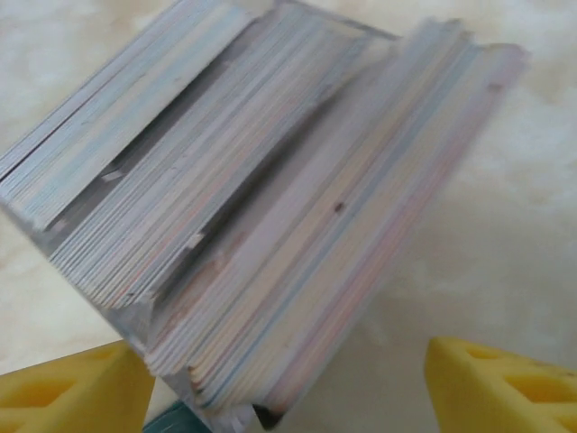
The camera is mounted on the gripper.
camera-nearest of pixel (446,400) and pixel (38,341)	pixel (446,400)
depth of pixel (17,261)	141 mm
nearer of pixel (395,346) and pixel (511,136)	pixel (395,346)
pixel (425,326) distance from viewpoint	130 mm
pixel (542,358) observed depth	125 mm
